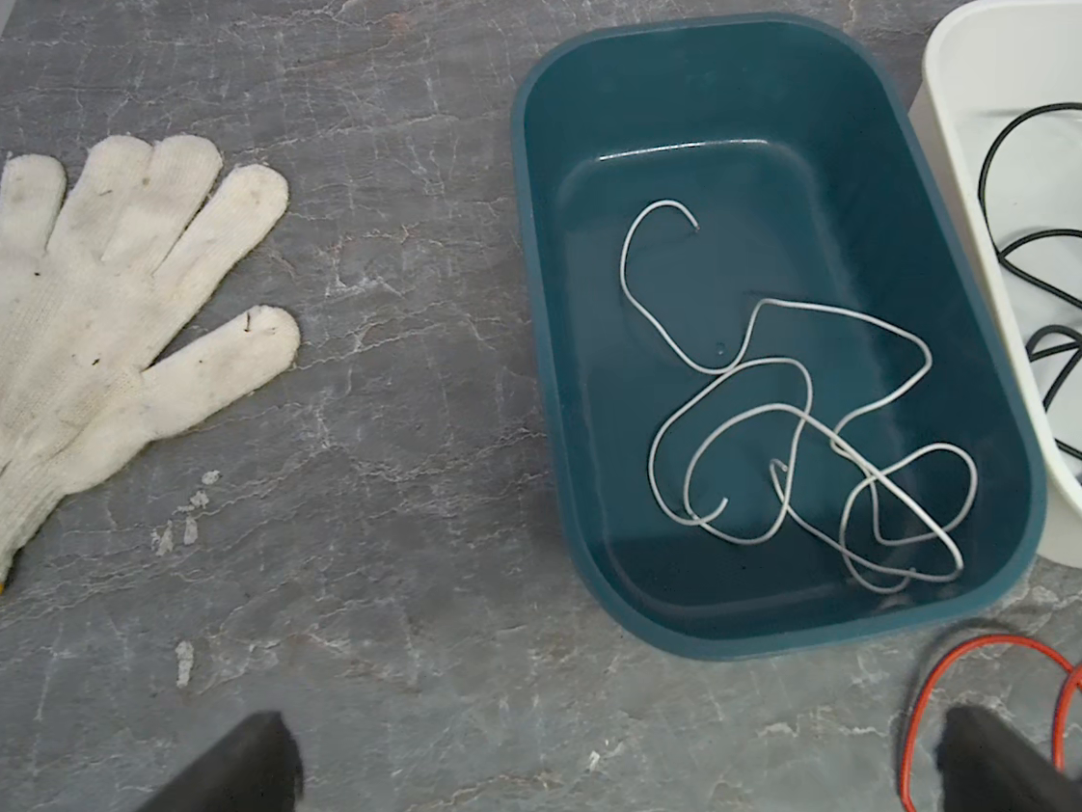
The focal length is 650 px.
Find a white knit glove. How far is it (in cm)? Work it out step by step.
Location: (48, 401)
Edges: (27, 539), (204, 138)
Size in the image = sqrt((204 - 27)^2 + (539 - 138)^2) = 438 px
Physical size: about 19.1 cm
Depth = focal length * physical size / size in the image = 650 * 19.1 / 438 = 28.3 cm
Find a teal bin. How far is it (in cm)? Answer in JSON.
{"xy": [737, 116], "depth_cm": 32.8}
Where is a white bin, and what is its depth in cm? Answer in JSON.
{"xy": [1045, 47], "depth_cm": 31.4}
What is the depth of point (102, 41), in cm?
36.4
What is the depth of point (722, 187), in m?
0.33
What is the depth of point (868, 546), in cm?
26.6
